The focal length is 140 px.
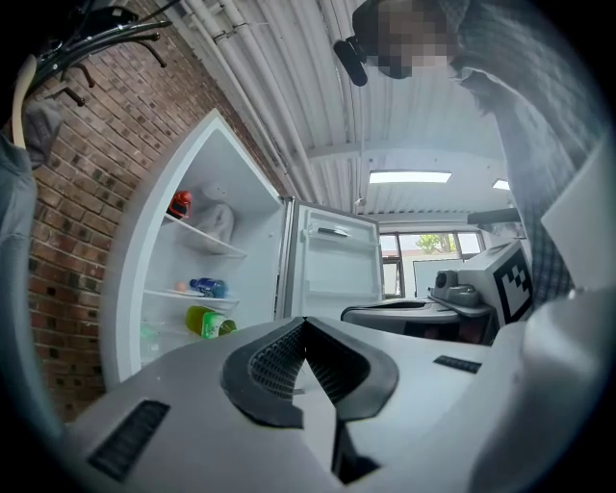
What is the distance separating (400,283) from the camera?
9.738 feet

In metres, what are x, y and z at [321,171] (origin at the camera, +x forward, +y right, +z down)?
(2.157, 0.263, -1.188)

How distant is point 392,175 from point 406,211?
6.421ft

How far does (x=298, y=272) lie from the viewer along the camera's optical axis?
0.529m

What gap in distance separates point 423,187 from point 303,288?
10.288 feet

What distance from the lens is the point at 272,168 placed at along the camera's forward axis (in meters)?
1.699

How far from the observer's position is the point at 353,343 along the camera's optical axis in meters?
0.066

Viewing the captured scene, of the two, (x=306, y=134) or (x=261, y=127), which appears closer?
(x=261, y=127)

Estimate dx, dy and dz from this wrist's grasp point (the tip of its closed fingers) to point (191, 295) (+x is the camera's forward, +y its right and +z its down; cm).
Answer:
(24.4, -35.1, 9.4)

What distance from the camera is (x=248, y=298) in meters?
0.542

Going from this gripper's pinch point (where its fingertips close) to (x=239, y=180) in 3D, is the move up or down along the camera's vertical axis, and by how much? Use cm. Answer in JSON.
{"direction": "up", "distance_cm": 28.9}

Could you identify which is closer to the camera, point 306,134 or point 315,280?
point 315,280

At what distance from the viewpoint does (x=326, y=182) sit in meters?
2.376

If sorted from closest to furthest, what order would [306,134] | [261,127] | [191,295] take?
[191,295]
[261,127]
[306,134]

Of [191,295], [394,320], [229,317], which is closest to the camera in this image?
[394,320]

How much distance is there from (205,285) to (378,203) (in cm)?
324.5

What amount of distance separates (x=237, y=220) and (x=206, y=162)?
13.24 inches

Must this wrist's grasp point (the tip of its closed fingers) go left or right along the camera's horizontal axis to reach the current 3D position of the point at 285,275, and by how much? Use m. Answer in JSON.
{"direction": "left", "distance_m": 0.083}

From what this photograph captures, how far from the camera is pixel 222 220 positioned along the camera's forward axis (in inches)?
22.92

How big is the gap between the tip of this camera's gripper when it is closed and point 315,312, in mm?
438

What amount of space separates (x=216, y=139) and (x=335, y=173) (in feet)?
7.229

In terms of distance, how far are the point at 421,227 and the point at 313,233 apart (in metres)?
3.816

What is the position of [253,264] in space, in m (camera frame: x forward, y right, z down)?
(0.582, -0.217, 0.077)

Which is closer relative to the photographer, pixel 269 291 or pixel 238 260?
pixel 269 291

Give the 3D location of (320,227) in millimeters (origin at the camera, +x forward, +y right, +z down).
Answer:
(569, 61, -73)

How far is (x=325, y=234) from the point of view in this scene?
22.62 inches

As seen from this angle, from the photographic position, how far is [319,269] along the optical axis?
1.828 ft
